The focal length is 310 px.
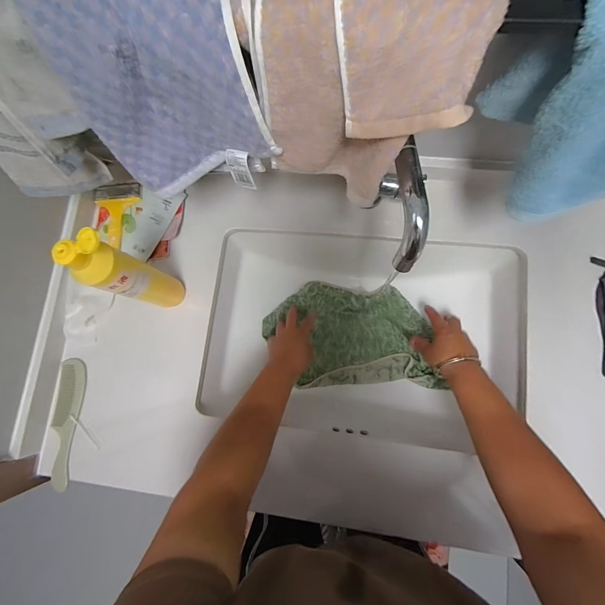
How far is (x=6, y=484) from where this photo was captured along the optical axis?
0.564 meters

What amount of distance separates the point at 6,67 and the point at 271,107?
223 mm

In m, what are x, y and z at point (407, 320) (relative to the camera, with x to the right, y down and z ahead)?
(0.220, 0.038, 0.649)

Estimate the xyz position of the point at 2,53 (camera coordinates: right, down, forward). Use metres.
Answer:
(-0.243, -0.202, 0.252)

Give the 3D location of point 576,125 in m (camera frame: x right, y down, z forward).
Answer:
(0.227, -0.147, 0.258)

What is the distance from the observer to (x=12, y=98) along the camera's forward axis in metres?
0.293

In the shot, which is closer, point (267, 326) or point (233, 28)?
point (233, 28)

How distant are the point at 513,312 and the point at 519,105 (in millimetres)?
356

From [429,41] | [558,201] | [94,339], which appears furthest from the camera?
[94,339]

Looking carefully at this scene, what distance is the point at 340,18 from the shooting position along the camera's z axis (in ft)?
0.706

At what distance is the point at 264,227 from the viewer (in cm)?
61.3

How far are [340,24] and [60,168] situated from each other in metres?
0.344

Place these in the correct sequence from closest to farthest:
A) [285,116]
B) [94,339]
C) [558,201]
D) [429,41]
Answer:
[429,41] → [285,116] → [558,201] → [94,339]

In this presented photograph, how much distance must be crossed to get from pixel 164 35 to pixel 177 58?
0.015m

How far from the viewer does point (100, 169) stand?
0.439m

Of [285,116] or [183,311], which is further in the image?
[183,311]

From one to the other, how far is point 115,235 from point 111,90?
14.31 inches

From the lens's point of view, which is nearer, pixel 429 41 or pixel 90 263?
pixel 429 41

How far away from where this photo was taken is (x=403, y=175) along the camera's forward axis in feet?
1.004

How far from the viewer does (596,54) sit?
21.7 cm

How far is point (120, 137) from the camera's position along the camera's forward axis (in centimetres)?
31.6

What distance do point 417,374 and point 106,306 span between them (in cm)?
59.6

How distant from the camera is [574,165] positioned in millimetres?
286
